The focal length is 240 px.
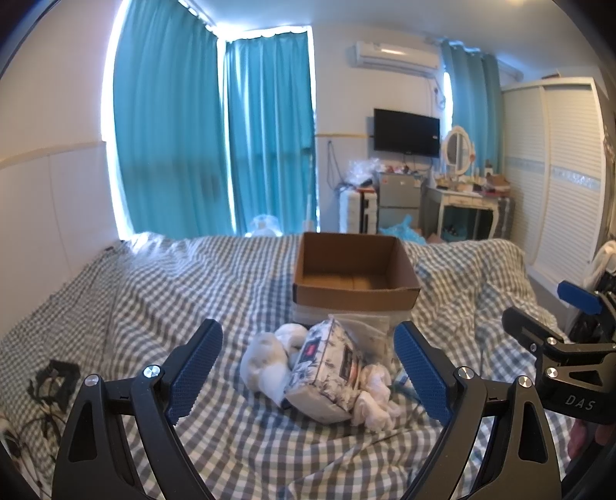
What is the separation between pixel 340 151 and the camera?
6.945 feet

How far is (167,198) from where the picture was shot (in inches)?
51.81

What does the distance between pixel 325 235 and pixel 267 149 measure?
79.37 inches

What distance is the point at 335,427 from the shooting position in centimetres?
24.0

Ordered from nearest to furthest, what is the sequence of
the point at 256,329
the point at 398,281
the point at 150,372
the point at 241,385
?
1. the point at 150,372
2. the point at 241,385
3. the point at 256,329
4. the point at 398,281

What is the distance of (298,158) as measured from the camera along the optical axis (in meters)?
2.248

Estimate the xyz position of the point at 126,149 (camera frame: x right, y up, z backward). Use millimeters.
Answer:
(-931, 569, -868)

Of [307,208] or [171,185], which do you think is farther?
[307,208]

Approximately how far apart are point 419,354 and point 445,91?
112.26 inches

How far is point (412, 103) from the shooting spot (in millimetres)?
1824

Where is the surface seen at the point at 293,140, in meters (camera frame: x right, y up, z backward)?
(-0.120, 1.185, -2.166)

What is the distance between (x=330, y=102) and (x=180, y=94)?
4.485 feet

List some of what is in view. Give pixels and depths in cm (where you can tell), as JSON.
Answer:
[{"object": "open empty cardboard box", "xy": [356, 275], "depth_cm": 56.0}, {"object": "patterned tissue pack", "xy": [327, 375], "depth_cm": 23.9}, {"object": "clear plastic bag", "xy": [366, 327]}, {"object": "white plush toy", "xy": [266, 362], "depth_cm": 29.8}]

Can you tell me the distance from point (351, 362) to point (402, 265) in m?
0.258

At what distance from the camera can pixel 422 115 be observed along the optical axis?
1825mm

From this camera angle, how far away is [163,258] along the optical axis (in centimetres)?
58.9

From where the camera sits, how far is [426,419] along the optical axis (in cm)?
24.4

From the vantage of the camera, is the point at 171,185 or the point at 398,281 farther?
the point at 171,185
